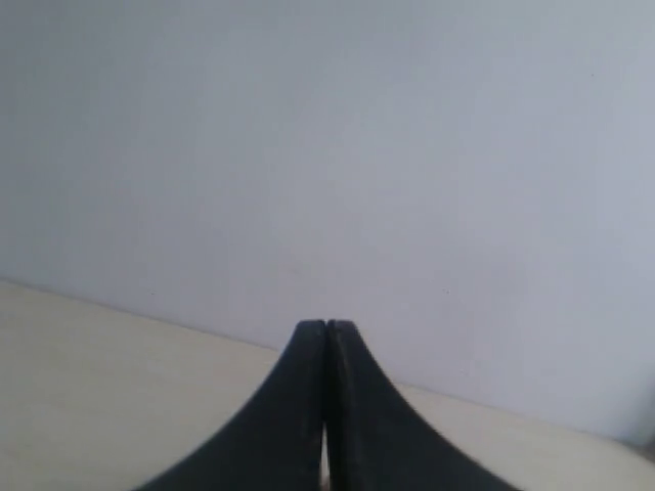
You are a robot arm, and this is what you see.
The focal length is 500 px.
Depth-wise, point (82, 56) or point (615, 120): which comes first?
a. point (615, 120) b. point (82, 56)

b.

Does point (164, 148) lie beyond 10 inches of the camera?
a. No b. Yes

b.

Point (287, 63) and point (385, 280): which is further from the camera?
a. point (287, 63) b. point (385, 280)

b.

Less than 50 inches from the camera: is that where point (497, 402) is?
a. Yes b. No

a.

